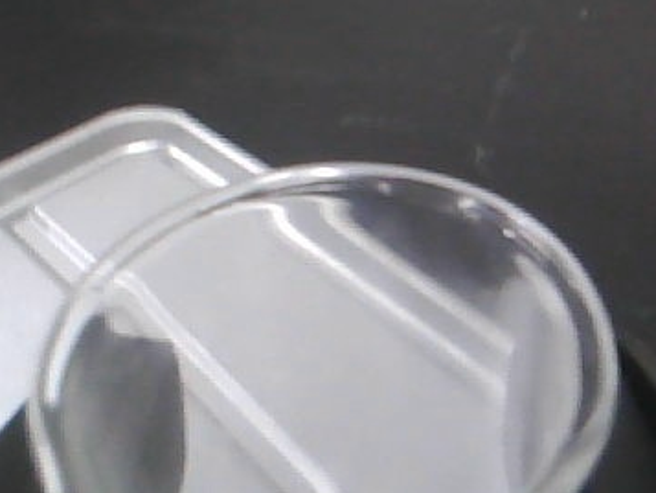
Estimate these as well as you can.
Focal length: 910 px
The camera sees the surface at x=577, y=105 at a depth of 27.3 cm.
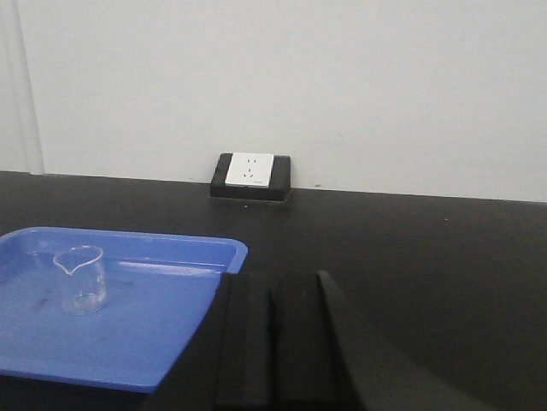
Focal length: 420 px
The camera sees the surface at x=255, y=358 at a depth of 8.2 cm.
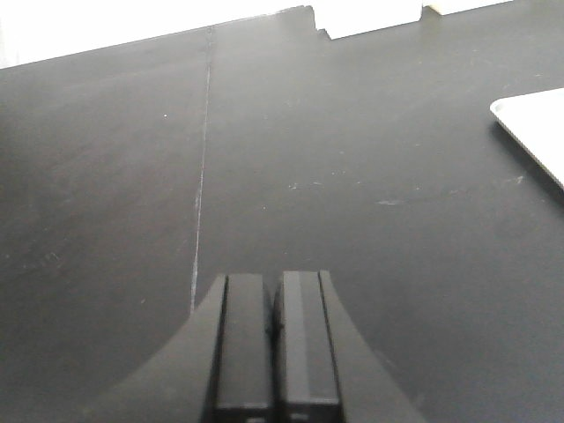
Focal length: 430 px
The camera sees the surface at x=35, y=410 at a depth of 24.6 cm.
